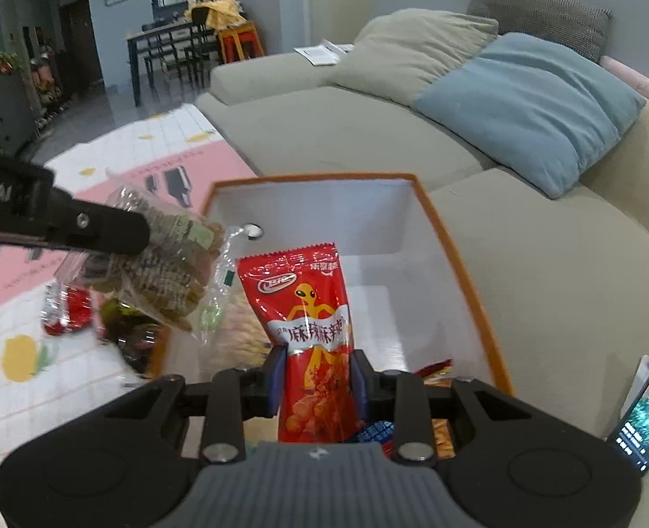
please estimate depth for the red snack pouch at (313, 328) Looks like 14.0 centimetres.
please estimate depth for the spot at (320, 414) Looks like 12.2 centimetres.
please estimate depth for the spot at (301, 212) Looks like 34.4 centimetres.
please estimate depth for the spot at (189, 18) Looks like 223.8 centimetres.
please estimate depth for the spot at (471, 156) Looks like 58.2 centimetres.
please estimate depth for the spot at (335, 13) Looks like 204.8 centimetres.
